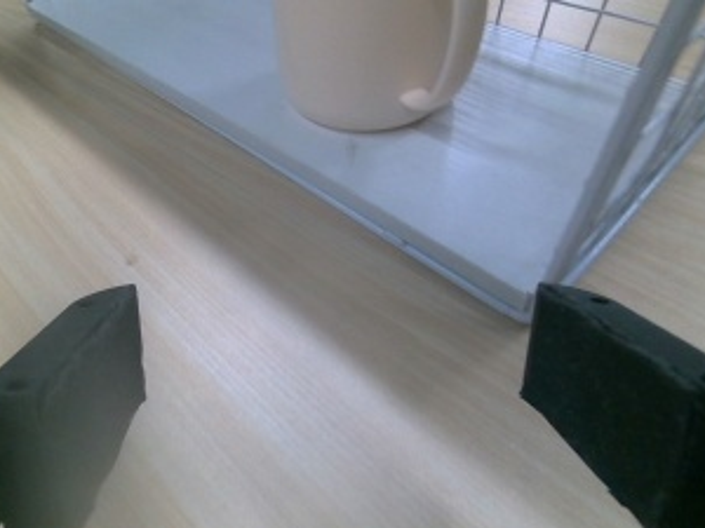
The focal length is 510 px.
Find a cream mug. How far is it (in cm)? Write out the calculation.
Position in the image: (377, 55)
Edges: (280, 65), (471, 65)
Span in the image = 471 - 280 = 191 px
True span ≈ 7.9 cm
Depth = focal length * true span / span in the image = 510 * 7.9 / 191 = 21.1 cm
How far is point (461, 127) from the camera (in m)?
0.226
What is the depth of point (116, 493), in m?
0.155
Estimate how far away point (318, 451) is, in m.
0.157
